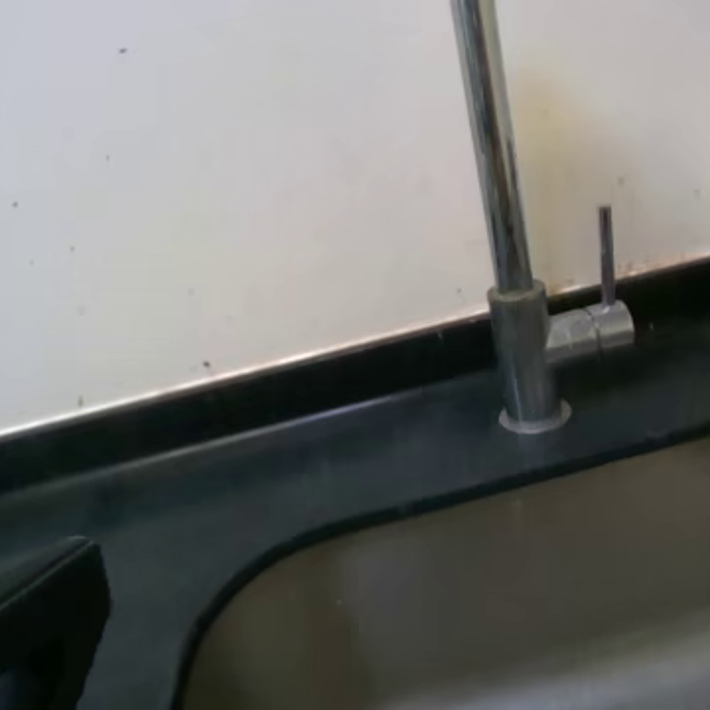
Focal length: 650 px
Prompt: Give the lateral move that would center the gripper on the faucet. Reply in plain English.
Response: 3.0 in to the right, roughly.

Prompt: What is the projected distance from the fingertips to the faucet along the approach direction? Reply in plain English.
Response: Something like 12.2 in.

